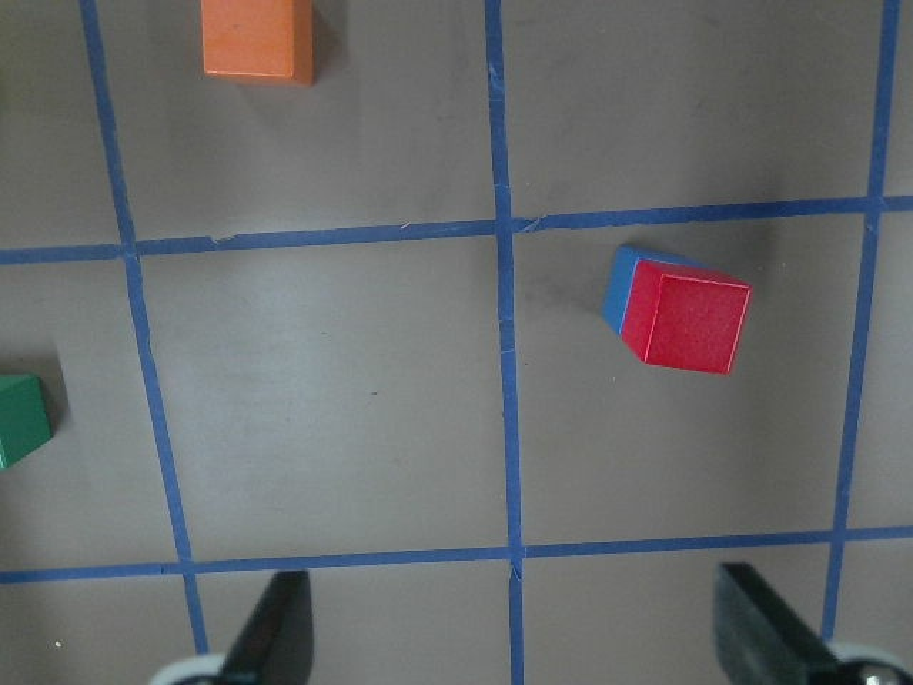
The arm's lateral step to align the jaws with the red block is 10 cm right.
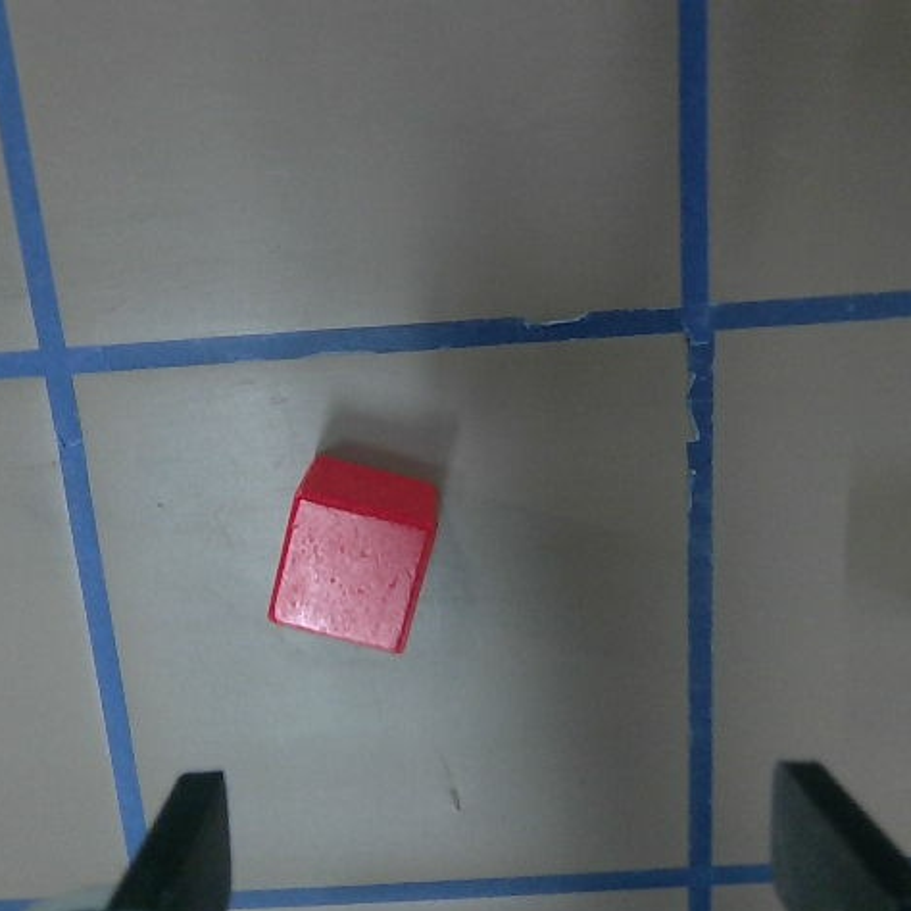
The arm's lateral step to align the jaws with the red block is 3 cm left.
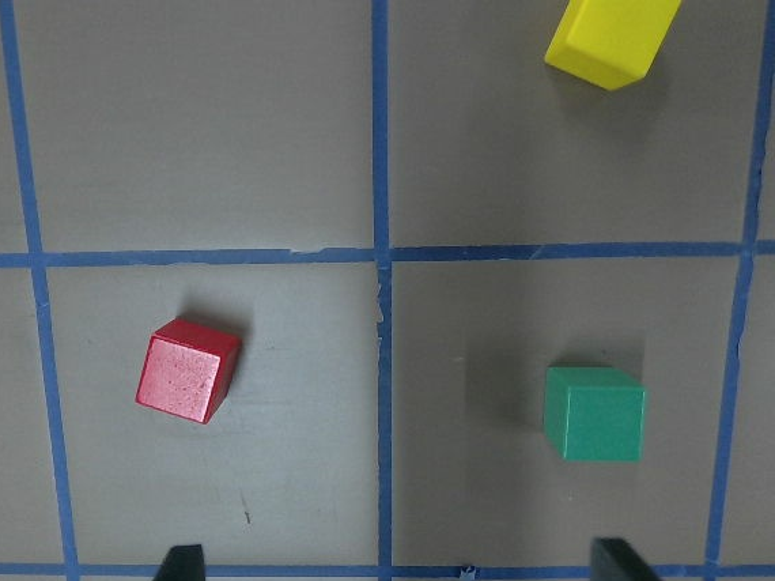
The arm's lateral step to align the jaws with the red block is 11 cm left.
